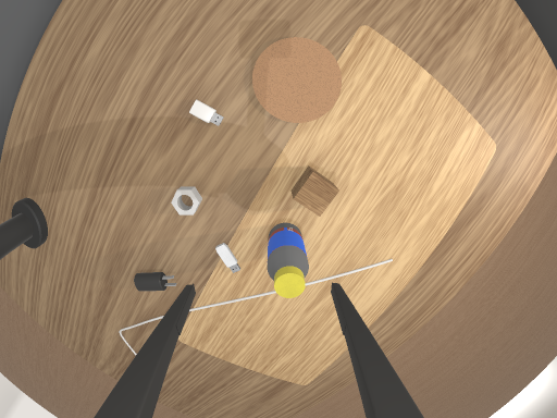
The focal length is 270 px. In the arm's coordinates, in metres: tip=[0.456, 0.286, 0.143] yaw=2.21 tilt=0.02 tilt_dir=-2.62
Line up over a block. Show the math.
Block: pixel (314, 191)
Spot straight below the gripper: (267, 207)
Offset right in the picture ≈ 0.054 m
Offset up in the picture ≈ 0.031 m
Picture right, in the arm's axes = (cos(yaw), sin(yaw)) = (cos(2.21), sin(2.21)) = (-0.597, 0.803)
Picture up, in the arm's axes = (-sin(yaw), cos(yaw)) = (-0.803, -0.597)
Move = offset right × picture right + offset up × picture up = 0.054 × (-0.597, 0.803) + 0.031 × (-0.803, -0.597) = (-0.057, 0.025) m
Target = tip + move = (0.456, 0.286) + (-0.057, 0.025) = (0.399, 0.311) m
Distance to move = √((-0.057)² + 0.025²) = 0.062 m
Lined up before moving (within 0.02 m)? 0.062 ≥ 0.02, so no
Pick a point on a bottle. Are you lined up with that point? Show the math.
Bottle: pixel (287, 260)
Spot straight below the gripper: (267, 207)
Offset right in the picture ≈ 0.022 m
Offset up in the picture ≈ -0.026 m
Picture right, in the arm's axes = (cos(yaw), sin(yaw)) = (cos(2.21), sin(2.21)) = (-0.597, 0.803)
Picture up, in the arm's axes = (-sin(yaw), cos(yaw)) = (-0.803, -0.597)
Move = offset right × picture right + offset up × picture up = 0.022 × (-0.597, 0.803) + (-0.026) × (-0.803, -0.597) = (0.008, 0.033) m
Target = tip + move = (0.456, 0.286) + (0.008, 0.033) = (0.464, 0.319) m
Distance to move = √(0.008² + 0.033²) = 0.034 m
Lined up (within 0.02 m)? 0.034 ≥ 0.02, so no
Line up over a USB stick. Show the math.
USB stick: pixel (227, 257)
Spot straight below the gripper: (267, 207)
Offset right in the picture ≈ -0.054 m
Offset up in the picture ≈ -0.066 m
Picture right, in the arm's axes = (cos(yaw), sin(yaw)) = (cos(2.21), sin(2.21)) = (-0.597, 0.803)
Picture up, in the arm's axes = (-sin(yaw), cos(yaw)) = (-0.803, -0.597)
Move = offset right × picture right + offset up × picture up = -0.054 × (-0.597, 0.803) + (-0.066) × (-0.803, -0.597) = (0.085, -0.004) m
Target = tip + move = (0.456, 0.286) + (0.085, -0.004) = (0.541, 0.282) m
Distance to move = √(0.085² + (-0.004)²) = 0.085 m
Lined up before moving (within 0.02 m)? 0.085 ≥ 0.02, so no
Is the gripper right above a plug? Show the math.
Plug: pixel (152, 281)
Spot straight below the gripper: (267, 207)
Offset right in the picture ≈ -0.168 m
Offset up in the picture ≈ -0.100 m
Picture right, in the arm's axes = (cos(yaw), sin(yaw)) = (cos(2.21), sin(2.21)) = (-0.597, 0.803)
Picture up, in the arm's axes = (-sin(yaw), cos(yaw)) = (-0.803, -0.597)
Move = offset right × picture right + offset up × picture up = -0.168 × (-0.597, 0.803) + (-0.100) × (-0.803, -0.597) = (0.181, -0.075) m
Target = tip + move = (0.456, 0.286) + (0.181, -0.075) = (0.637, 0.211) m
Distance to move = √(0.181² + (-0.075)²) = 0.196 m
Lined up (within 0.02 m)? 0.196 ≥ 0.02, so no
